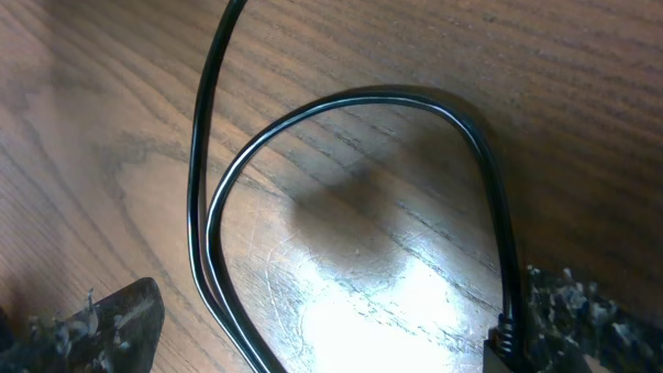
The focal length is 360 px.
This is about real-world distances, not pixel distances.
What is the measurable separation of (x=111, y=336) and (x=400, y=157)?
0.086 meters

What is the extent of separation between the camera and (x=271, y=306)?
13.9 centimetres

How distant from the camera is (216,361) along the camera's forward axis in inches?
6.22

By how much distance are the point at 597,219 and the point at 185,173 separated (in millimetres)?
144

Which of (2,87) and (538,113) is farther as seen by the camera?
(2,87)

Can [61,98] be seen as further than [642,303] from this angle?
Yes

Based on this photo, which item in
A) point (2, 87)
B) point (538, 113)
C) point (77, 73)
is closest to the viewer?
point (538, 113)

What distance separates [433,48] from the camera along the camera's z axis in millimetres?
101

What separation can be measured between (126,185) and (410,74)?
0.465 feet

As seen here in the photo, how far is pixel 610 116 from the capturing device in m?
0.084

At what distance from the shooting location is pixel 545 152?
0.300 ft

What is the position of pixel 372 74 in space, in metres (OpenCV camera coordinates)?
(0.012, -0.034, 0.109)

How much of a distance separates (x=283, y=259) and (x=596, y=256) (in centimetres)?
9.6

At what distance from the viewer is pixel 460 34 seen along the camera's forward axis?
0.318 ft

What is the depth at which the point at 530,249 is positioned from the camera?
0.096 metres

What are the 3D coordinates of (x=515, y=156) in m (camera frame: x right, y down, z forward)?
(0.049, -0.008, 0.095)

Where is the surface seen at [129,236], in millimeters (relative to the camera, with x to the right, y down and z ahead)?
(-100, 24, 175)

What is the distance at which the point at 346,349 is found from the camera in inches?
4.96

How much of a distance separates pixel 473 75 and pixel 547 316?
63 millimetres

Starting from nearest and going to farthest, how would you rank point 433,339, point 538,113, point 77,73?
1. point 538,113
2. point 433,339
3. point 77,73

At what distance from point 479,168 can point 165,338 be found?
163mm

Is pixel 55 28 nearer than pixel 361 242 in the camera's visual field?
No

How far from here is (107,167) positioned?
0.175 metres
